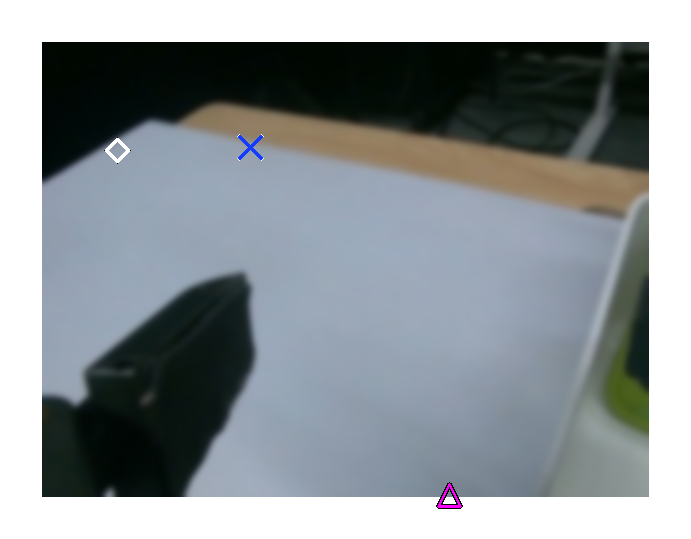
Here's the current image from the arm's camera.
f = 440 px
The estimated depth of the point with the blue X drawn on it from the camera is 491 millimeters.
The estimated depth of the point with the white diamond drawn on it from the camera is 547 millimeters.
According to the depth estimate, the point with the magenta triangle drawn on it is 202 millimeters from the camera.
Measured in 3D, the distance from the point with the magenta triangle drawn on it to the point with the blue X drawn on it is 404 millimeters.
